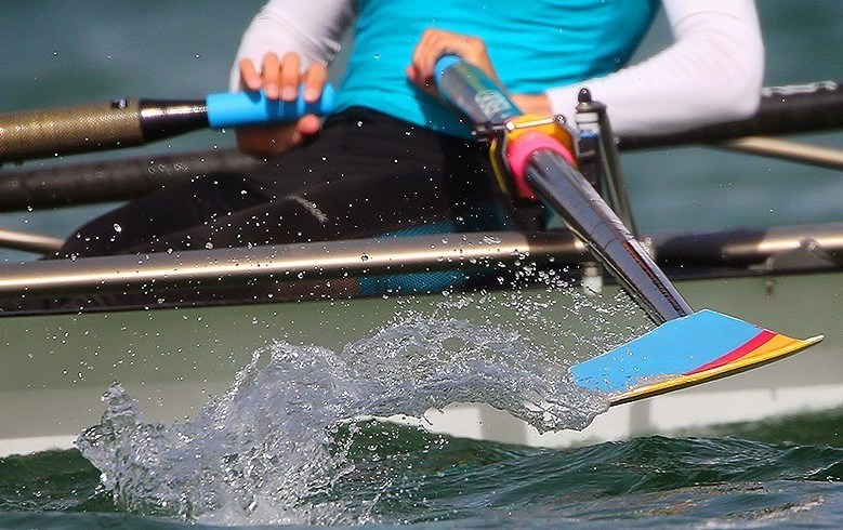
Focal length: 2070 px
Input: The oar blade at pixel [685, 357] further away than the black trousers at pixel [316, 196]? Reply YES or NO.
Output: NO
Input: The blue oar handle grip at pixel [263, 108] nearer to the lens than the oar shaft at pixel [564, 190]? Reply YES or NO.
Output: NO
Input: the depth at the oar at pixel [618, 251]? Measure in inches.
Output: about 71.4 in
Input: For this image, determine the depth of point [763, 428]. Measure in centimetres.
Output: about 202.9 cm
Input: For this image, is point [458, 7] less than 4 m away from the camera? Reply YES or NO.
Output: YES
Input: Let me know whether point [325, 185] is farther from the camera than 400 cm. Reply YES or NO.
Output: NO
